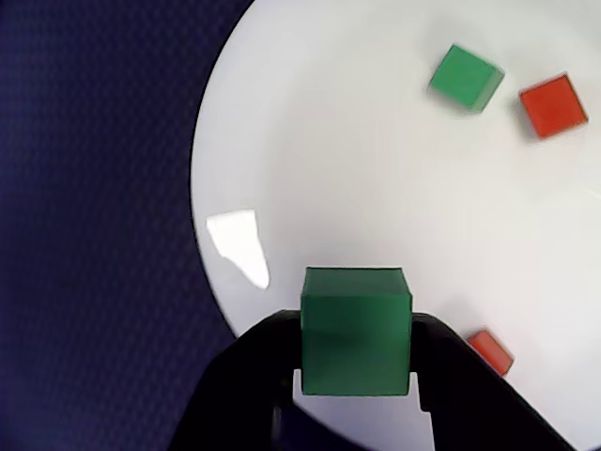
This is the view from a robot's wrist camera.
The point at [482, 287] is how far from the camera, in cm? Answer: About 21.8 cm from the camera.
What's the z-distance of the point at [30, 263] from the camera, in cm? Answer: Approximately 28.2 cm.
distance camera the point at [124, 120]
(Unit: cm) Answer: Its depth is about 25.1 cm.
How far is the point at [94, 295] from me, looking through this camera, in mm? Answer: About 262 mm.
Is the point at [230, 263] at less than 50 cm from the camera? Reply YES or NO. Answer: YES
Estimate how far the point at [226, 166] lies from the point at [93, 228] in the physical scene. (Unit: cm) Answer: ~8.9 cm
